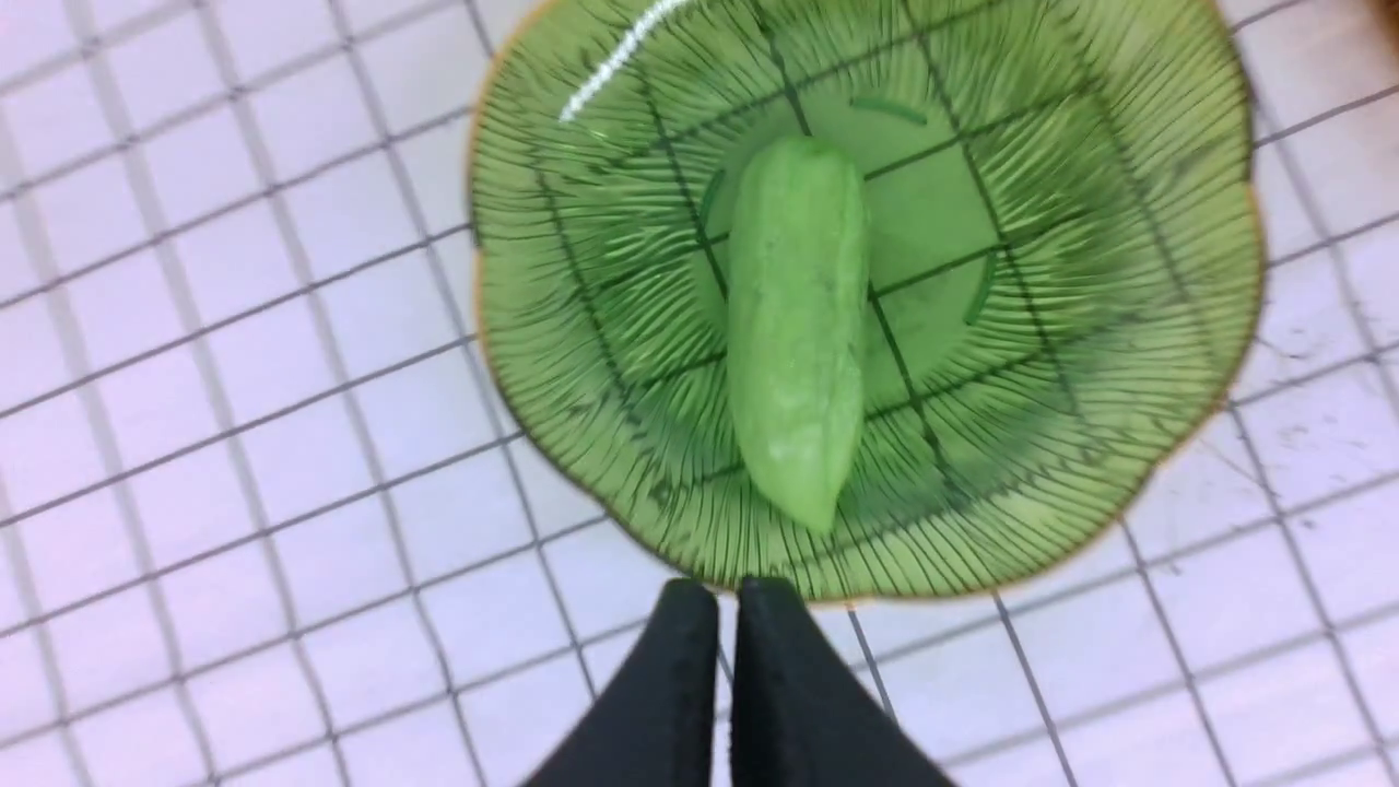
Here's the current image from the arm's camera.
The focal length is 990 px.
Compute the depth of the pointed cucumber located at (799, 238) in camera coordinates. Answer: 11.9 in
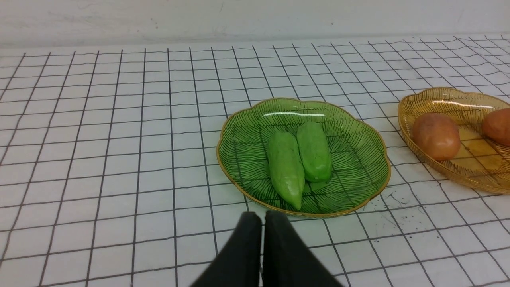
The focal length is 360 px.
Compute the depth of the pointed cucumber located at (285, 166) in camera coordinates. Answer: 18.7 in
